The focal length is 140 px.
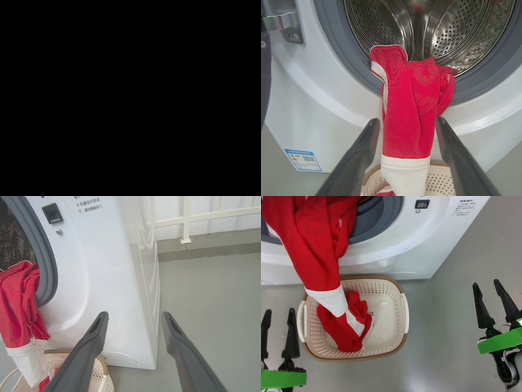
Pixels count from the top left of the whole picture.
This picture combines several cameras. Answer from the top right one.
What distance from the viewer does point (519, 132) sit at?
0.258m

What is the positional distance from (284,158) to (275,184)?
0.259ft

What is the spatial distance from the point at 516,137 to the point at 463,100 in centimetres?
14.9

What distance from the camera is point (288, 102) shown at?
0.293 metres

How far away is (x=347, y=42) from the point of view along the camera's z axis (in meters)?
0.244

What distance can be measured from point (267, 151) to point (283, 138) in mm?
208

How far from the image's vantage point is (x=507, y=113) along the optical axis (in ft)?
0.824

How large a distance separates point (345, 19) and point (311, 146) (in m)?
0.305

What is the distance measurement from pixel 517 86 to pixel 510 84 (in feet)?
0.050

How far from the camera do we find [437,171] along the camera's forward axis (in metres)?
0.362

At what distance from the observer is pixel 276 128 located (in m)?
0.335

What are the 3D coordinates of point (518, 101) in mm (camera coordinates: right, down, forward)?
(247, 6, 240)

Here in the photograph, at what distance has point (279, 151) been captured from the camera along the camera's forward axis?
0.491 metres

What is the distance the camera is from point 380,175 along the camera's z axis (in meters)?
0.361

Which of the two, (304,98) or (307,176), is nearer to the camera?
(304,98)

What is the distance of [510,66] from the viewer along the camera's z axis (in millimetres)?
215

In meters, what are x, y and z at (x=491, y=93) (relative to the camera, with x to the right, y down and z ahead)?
(0.193, -0.010, 0.250)

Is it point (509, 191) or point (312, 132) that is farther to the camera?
point (509, 191)

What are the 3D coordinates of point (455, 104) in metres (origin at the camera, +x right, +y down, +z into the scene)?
(0.131, 0.012, 0.279)

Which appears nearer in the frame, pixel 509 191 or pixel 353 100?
pixel 353 100

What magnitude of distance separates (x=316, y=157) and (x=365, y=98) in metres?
0.242
